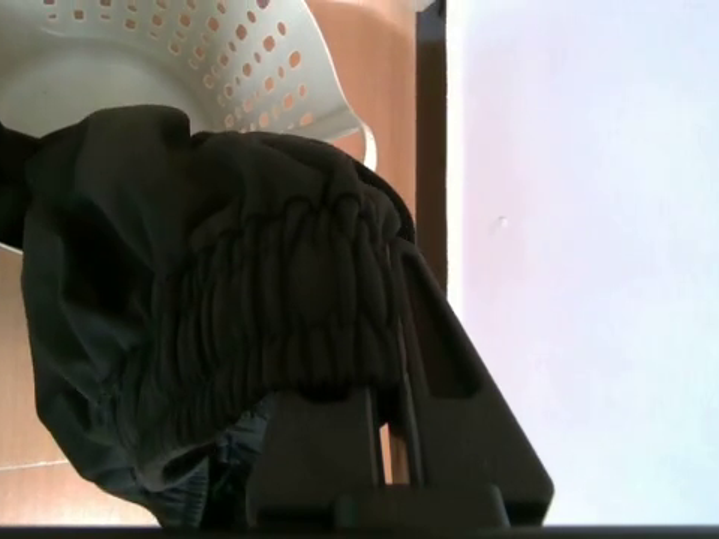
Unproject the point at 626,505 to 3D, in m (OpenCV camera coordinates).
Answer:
(0.308, 0.273, 0.575)

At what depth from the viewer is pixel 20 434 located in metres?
0.60

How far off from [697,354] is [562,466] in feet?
0.76

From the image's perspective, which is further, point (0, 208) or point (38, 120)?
point (38, 120)

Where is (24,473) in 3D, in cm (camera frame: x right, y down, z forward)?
(-43.2, 26.4, 59.5)

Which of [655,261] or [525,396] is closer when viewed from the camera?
[655,261]

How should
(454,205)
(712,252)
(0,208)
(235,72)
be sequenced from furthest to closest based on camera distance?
1. (454,205)
2. (235,72)
3. (712,252)
4. (0,208)

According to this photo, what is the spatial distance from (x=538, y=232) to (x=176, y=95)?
563 millimetres

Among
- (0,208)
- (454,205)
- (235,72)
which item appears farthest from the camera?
(454,205)

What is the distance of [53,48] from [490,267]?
70.6 centimetres

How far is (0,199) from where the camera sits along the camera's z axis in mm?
336

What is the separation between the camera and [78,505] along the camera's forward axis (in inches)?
24.33

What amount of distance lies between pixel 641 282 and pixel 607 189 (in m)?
0.13

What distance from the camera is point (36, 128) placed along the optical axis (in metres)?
0.61

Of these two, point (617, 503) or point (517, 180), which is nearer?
point (617, 503)

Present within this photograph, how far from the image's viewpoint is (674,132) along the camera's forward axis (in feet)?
1.85

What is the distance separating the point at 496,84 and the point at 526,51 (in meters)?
0.07

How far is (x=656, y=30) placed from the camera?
1.924 feet

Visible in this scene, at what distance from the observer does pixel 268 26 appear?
0.57m

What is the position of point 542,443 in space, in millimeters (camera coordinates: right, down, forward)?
(250, 239, 678)

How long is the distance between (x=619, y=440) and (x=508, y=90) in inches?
20.84

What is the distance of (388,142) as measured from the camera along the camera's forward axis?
88.0 cm

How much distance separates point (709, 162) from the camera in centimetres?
53.1
